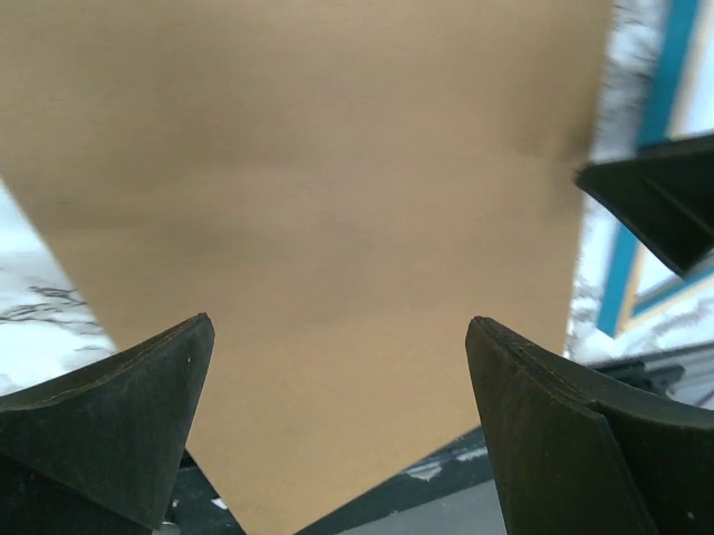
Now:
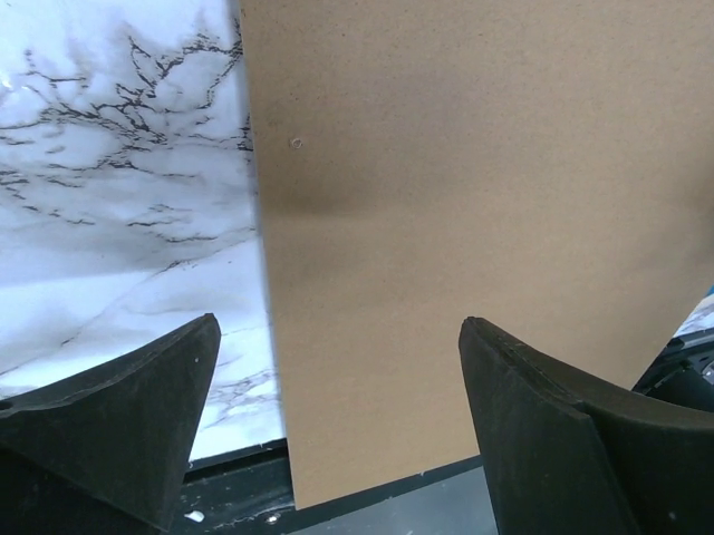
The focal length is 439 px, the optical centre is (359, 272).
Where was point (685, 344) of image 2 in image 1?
[646, 367]
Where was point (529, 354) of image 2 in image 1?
on the gripper
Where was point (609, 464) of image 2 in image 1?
on the gripper
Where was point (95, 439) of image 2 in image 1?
on the gripper
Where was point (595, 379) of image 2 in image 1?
on the gripper
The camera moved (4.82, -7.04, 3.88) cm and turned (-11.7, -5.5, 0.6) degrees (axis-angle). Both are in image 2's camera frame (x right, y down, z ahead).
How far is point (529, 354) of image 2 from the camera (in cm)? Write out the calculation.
Same point in image 1: it moves with the camera, so can't triangulate
Depth ~ 10.5 cm
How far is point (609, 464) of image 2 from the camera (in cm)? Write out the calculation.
Same point in image 1: it moves with the camera, so can't triangulate
Depth ~ 6.2 cm
